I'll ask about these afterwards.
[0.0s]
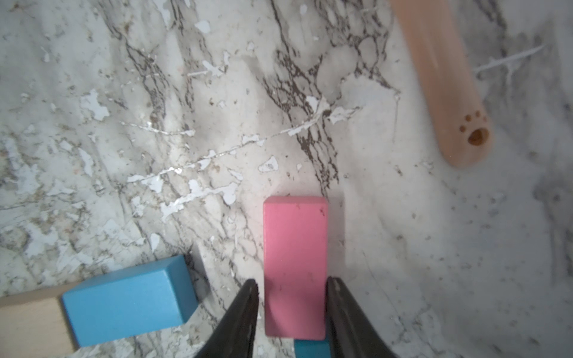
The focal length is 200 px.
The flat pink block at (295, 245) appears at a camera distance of 8.8 centimetres.
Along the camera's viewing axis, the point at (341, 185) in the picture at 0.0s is 10.1 centimetres out.
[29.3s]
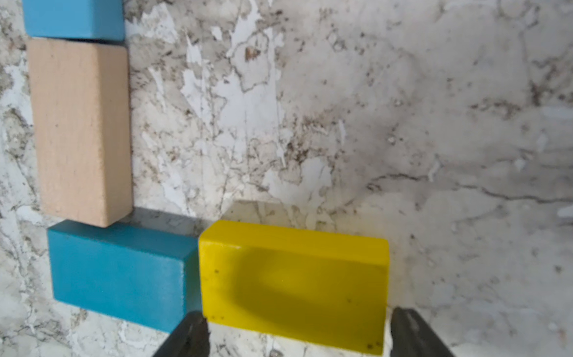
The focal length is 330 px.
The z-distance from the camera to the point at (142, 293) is 12.3 centimetres.
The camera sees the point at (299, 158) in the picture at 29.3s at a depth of 10.9 centimetres.
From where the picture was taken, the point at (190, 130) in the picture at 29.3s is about 11.7 centimetres away.
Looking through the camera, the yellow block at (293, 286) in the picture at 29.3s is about 9.7 centimetres away.
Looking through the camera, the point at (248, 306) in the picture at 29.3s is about 10.2 centimetres away.
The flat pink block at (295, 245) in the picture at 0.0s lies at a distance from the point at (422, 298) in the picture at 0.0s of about 7.5 centimetres.
